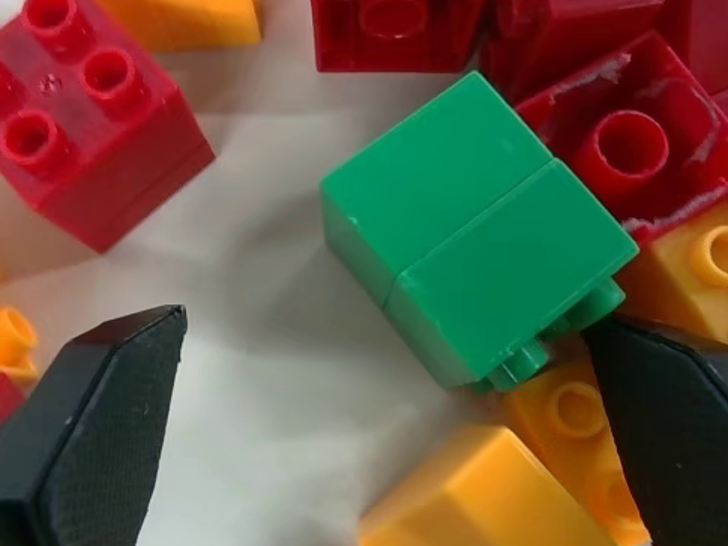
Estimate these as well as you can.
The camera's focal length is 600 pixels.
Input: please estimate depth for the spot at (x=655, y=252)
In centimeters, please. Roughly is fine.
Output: around 10 cm
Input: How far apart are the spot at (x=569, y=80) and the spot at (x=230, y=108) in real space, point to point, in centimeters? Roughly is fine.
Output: around 7 cm
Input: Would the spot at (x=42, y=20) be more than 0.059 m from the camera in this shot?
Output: yes
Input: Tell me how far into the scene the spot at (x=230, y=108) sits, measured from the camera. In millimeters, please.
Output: around 124 mm
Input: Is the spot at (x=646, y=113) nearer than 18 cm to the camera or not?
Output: yes
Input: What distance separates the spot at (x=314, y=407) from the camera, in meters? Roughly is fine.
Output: around 0.11 m
